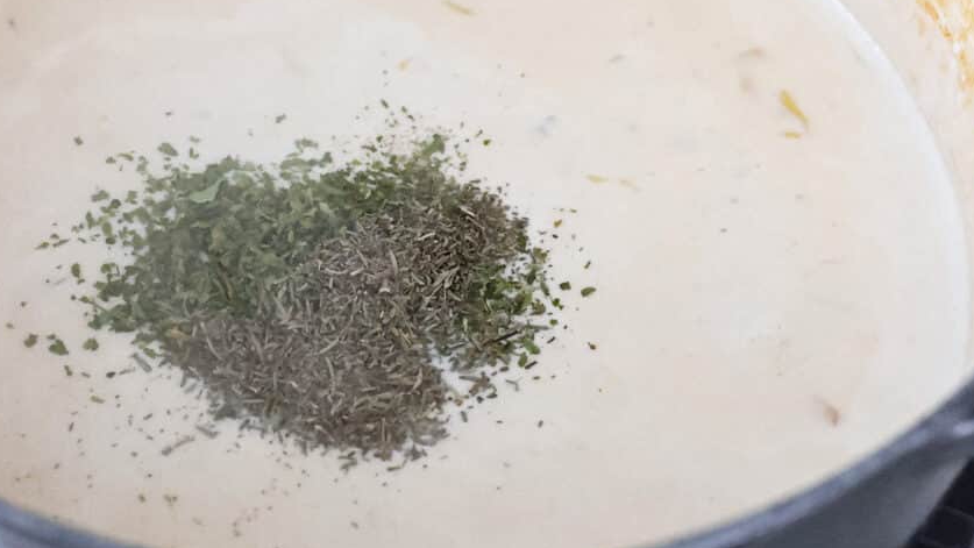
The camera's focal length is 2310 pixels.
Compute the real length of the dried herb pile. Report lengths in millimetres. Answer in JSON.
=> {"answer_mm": 89}
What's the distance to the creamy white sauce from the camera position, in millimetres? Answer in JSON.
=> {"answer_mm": 465}
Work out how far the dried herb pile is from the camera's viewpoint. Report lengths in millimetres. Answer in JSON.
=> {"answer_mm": 404}
